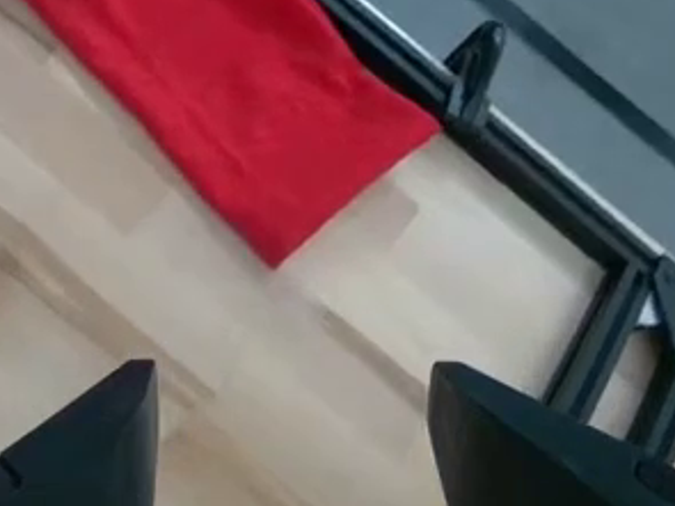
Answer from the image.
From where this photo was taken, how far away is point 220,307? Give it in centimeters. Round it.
37cm

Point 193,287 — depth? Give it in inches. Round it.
14in

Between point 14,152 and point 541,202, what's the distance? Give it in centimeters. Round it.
29cm

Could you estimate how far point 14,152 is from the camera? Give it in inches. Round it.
14in

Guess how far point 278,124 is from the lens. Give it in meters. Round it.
0.41m

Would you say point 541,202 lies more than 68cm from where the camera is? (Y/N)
N

